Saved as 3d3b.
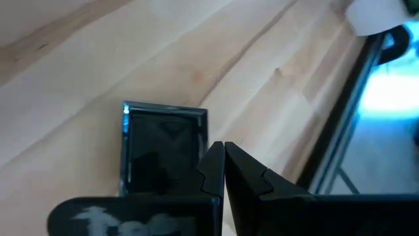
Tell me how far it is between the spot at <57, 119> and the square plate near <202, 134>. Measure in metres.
0.094
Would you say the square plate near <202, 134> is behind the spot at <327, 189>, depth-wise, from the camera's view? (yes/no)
No.
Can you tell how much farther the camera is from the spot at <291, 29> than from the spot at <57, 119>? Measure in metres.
0.138
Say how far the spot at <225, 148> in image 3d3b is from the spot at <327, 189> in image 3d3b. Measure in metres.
0.185
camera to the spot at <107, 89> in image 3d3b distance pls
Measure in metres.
0.147
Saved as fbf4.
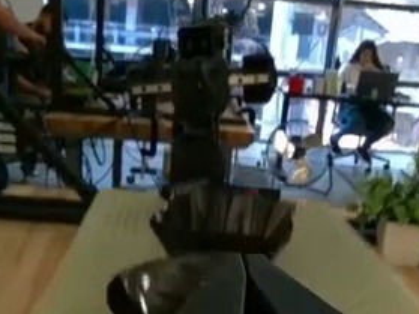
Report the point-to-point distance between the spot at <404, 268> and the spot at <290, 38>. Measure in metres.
4.423
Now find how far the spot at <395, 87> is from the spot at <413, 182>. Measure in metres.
4.108
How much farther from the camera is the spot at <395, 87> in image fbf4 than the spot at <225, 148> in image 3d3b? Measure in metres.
4.420
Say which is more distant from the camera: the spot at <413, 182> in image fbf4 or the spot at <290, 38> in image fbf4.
spot at <290, 38> in image fbf4
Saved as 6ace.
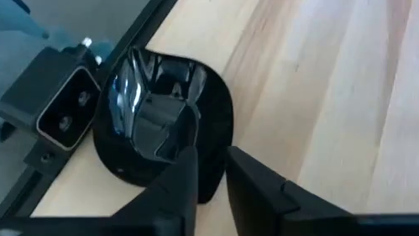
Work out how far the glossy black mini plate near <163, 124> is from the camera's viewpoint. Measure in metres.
0.167
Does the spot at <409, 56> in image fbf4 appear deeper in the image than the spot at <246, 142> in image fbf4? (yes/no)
Yes.
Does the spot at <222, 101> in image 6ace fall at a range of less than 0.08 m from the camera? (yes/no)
No.
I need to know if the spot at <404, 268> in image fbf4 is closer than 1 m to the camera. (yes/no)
Yes.
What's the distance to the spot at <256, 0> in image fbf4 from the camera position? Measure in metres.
4.841
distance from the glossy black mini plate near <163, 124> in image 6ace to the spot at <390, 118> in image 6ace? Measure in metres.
0.166
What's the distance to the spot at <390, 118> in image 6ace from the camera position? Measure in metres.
0.209
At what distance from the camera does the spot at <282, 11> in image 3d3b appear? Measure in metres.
0.265
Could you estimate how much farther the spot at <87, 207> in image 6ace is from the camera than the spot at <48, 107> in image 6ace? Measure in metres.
0.031
